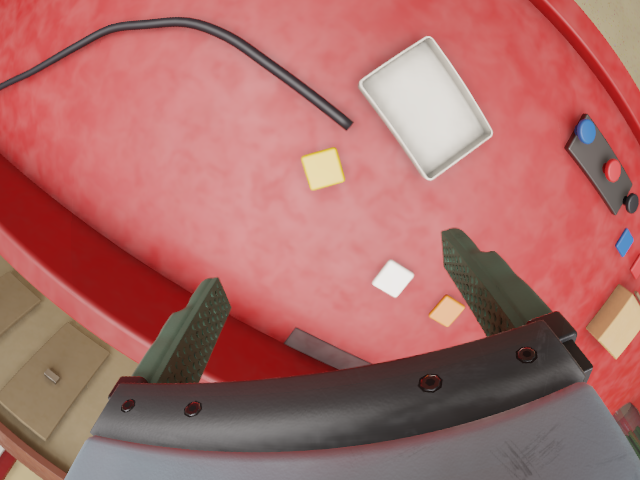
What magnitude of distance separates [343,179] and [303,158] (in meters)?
0.06

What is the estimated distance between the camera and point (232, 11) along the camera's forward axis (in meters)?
0.34

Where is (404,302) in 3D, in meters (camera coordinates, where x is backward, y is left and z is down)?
(-0.496, -0.137, 0.102)

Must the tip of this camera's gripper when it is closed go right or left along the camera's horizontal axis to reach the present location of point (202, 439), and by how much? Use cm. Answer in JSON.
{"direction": "left", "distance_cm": 2.8}

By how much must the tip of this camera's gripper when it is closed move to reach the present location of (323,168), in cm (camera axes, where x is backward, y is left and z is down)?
(-26.1, 0.0, -11.1)

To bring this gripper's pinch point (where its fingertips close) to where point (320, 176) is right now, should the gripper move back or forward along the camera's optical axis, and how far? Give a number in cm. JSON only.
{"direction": "forward", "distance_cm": 26.5}

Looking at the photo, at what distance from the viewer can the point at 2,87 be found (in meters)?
0.34

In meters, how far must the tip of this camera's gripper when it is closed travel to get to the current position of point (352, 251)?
0.32

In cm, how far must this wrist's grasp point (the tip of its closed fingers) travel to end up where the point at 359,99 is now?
31.4

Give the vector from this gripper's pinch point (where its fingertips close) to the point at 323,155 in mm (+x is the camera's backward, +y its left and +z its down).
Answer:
(-255, 0, -127)

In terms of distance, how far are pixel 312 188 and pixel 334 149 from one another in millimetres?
61

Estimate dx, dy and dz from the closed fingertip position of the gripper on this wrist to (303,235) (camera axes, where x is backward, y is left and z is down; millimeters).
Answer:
(-306, 29, -22)

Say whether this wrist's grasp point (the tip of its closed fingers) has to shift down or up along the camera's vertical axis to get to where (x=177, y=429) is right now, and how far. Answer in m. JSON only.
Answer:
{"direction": "down", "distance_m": 0.024}

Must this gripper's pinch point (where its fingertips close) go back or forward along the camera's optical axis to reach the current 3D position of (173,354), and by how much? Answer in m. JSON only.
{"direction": "back", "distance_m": 0.050}

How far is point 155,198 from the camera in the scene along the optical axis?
1.448 ft

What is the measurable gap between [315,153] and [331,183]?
0.05 m

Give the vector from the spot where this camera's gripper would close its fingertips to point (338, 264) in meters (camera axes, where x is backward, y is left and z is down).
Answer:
(-0.322, -0.023, 0.021)

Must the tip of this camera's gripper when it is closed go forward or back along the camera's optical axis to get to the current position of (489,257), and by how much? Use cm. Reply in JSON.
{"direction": "back", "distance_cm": 4.4}

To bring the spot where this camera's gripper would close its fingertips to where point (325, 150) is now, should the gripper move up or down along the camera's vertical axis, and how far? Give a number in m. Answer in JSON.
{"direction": "up", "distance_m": 0.134}

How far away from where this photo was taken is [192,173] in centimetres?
42.8
